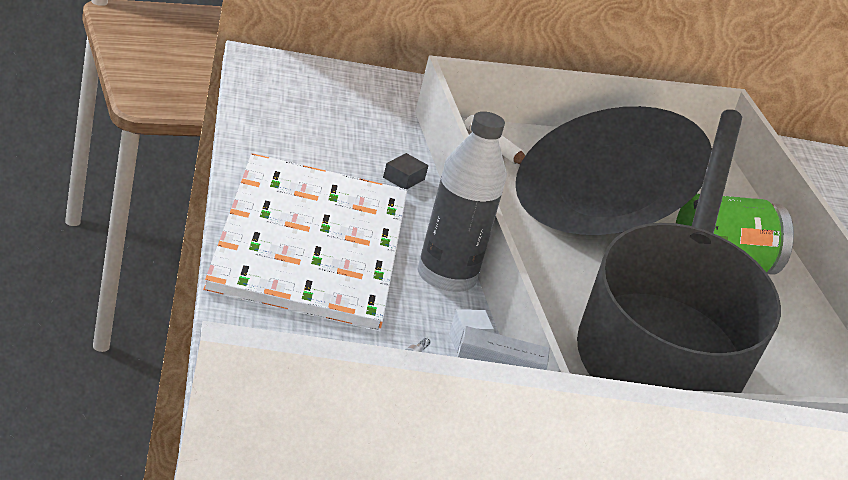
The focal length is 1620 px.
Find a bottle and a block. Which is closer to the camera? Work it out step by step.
Bottle: pixel (465, 208), depth: about 153.8 cm
Block: pixel (405, 171), depth: about 172.9 cm
Comparison: 153.8 < 172.9
Closer to the camera: bottle
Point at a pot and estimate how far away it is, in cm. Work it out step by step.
Position in the image: (681, 298)
Edge pixels: (627, 230), (771, 280)
Size in the image = sqrt((771 - 627)^2 + (280 - 230)^2) = 152 px
Actual size: about 14.2 cm
Depth = focal length * actual size / size in the image = 1620 * 14.2 / 152 = 151.3 cm
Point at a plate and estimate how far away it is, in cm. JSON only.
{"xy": [613, 170], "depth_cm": 178.6}
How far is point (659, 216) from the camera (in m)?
1.69
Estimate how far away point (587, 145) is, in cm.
182.6
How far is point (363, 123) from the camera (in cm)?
183.8
